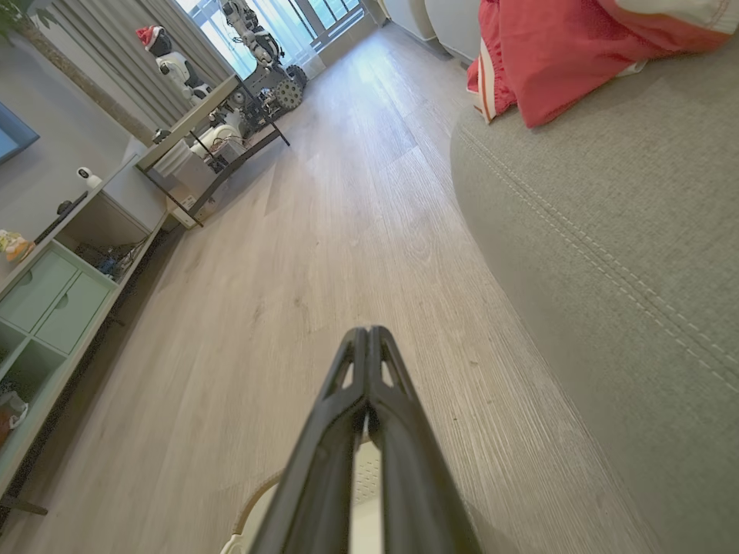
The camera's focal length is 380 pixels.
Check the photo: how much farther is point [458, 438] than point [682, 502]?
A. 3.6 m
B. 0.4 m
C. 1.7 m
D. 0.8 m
B. 0.4 m
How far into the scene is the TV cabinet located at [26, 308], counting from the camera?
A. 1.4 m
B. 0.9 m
A. 1.4 m
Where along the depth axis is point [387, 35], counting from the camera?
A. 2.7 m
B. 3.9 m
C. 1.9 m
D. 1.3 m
A. 2.7 m
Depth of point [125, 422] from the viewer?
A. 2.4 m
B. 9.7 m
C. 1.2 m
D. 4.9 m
C. 1.2 m
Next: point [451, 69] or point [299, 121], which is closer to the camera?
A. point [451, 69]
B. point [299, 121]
A. point [451, 69]
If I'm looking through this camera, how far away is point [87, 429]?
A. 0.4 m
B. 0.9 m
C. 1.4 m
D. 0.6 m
C. 1.4 m
